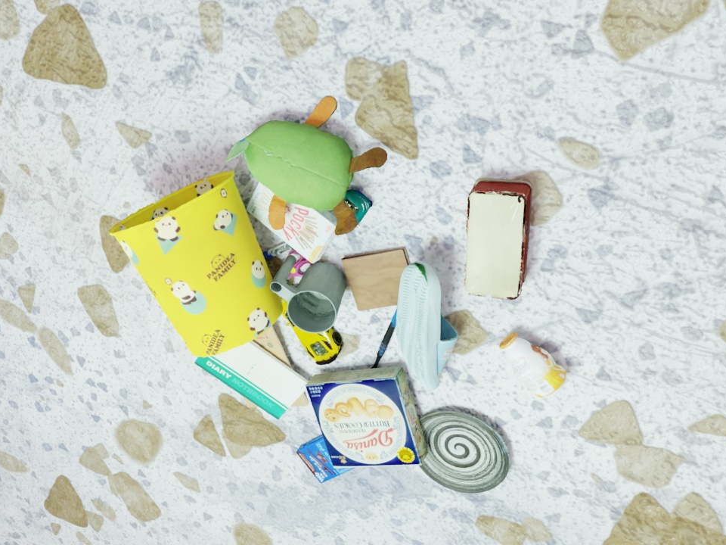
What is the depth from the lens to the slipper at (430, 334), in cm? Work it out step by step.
Edge pixels: (402, 273), (439, 383)
Actual size parallel to the image plane ~ 18.8 cm
Apparent size = sqrt((439 - 402)**2 + (383 - 273)**2) = 116 px
Focal length ~ 690 px
Distance = focal length * actual size / apparent size = 690 * 18.8 / 116 = 111.8 cm
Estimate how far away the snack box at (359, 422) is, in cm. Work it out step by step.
Edge pixels: (315, 415), (418, 415)
Actual size parallel to the image plane ~ 18.8 cm
Apparent size = 418 - 315 = 103 px
Distance = focal length * actual size / apparent size = 690 * 18.8 / 103 = 125.9 cm
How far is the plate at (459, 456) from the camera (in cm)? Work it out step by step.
Edge pixels: (420, 464), (509, 464)
Actual size parallel to the image plane ~ 16.0 cm
Apparent size = 509 - 420 = 89 px
Distance = focal length * actual size / apparent size = 690 * 16.0 / 89 = 124.0 cm
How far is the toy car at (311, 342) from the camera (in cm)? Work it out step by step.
Edge pixels: (282, 313), (342, 348)
Actual size parallel to the image plane ~ 12.7 cm
Apparent size = sqrt((342 - 282)**2 + (348 - 313)**2) = 69 px
Distance = focal length * actual size / apparent size = 690 * 12.7 / 69 = 127.0 cm
